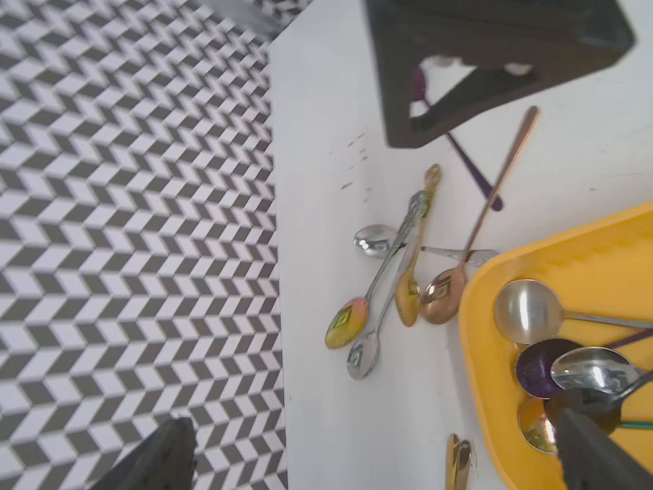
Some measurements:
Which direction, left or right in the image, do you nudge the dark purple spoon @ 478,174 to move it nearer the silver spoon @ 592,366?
Right
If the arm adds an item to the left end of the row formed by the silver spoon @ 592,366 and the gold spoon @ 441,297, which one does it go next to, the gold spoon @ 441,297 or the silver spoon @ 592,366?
The gold spoon
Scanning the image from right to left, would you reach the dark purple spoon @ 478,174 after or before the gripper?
Before
